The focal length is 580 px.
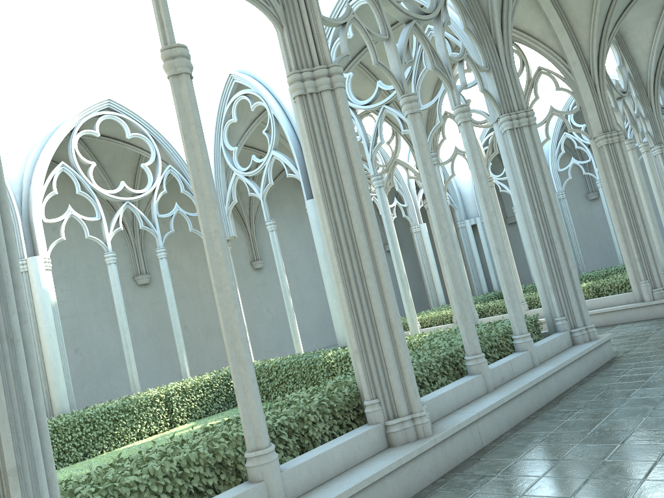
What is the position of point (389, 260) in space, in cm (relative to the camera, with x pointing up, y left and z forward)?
(-53, -268, 2686)

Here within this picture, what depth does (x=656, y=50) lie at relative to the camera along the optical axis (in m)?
15.3

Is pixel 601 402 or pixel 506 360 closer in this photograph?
pixel 601 402

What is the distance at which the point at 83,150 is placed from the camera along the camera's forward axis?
1572 centimetres

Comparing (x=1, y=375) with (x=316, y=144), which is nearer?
(x=1, y=375)

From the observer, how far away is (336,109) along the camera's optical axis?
18.7ft

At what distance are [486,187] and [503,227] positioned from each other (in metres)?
6.94

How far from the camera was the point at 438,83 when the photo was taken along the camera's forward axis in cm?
1532

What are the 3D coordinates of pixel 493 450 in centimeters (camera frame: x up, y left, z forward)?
(-198, -159, 566)

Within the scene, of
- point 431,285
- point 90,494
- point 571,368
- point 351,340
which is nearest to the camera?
point 90,494

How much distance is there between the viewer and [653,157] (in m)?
16.1

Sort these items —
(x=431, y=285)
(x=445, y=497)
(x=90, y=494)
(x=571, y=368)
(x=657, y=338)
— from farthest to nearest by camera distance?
1. (x=431, y=285)
2. (x=657, y=338)
3. (x=571, y=368)
4. (x=445, y=497)
5. (x=90, y=494)

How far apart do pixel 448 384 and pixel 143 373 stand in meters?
12.9

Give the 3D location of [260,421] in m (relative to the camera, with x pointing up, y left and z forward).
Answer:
(-1.31, 0.54, 4.37)

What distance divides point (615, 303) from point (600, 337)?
4521 mm

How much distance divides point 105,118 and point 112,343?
667 cm

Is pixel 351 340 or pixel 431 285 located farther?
pixel 431 285

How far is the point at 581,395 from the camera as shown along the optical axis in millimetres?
7025

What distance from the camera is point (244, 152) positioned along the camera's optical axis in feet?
64.8

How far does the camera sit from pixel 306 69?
223 inches

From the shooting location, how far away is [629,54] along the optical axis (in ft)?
51.5

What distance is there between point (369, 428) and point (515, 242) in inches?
947

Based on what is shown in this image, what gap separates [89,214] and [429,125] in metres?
10.2
